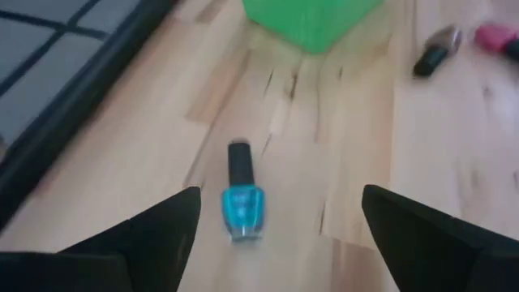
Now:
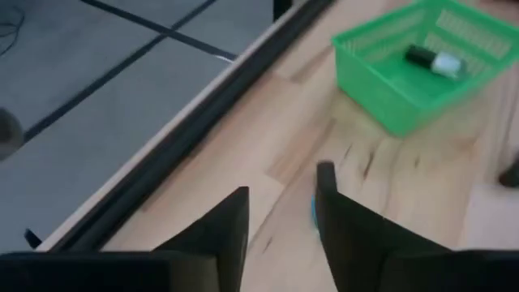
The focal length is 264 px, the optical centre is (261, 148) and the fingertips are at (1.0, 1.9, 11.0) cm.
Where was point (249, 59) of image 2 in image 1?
[141, 4]
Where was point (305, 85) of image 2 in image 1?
[213, 23]
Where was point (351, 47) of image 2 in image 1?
out of view
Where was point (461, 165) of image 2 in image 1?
[380, 67]
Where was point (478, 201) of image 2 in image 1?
[401, 98]
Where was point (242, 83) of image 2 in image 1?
[141, 28]
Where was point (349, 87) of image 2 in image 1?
[260, 16]
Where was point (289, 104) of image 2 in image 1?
[199, 44]
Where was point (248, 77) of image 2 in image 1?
[146, 22]
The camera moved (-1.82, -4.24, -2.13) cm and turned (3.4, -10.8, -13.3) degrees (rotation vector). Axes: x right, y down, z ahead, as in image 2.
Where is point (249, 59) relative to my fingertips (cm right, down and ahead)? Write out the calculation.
Same point in image 1: (141, 4)
Lens distortion: small
Without the rotation = (141, 4) rotated by (-3.4, 10.8, 13.3) degrees = (230, 14)
Shift in y = 14 − 59 = -45 px
Pixels from centre = 14 − 148 = -134 px
Depth = (focal length × move down − pixels from centre × move ahead) ÷ shift = (264 × (-4.24) − (-134) × (-2.13)) ÷ (-45) = (-1119.36 − 285.42) ÷ (-45) = -1404.78 ÷ (-45) = 31.2 cm
Right of the camera = (x − centre x) × depth ÷ focal length = (249 − 261) × 31.2 ÷ 264 = -1.4 cm
Down from the camera = (y − centre y) × depth ÷ focal length = (59 − 148) × 31.2 ÷ 264 = -10.5 cm
From the fingertips = (right, down, depth) − fingertips = (-1.4, -10.5, 31.2) − (1.0, 1.9, 11.0) = (-2.4, -12.4, 20.2) cm
Would the fingertips close on that exact spot? no
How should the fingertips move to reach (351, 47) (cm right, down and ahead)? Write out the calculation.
Same point in image 1: out of view, so can't triangulate
Estimated depth ≈ 26.6 cm
Right of the camera ≈ 9.2 cm
Down from the camera ≈ -10.3 cm
From the fingertips = (right, down, depth) − fingertips = (9.2, -10.3, 26.6) − (1.0, 1.9, 11.0) = (8.2, -12.2, 15.6) cm
Would the fingertips close on that exact spot? no
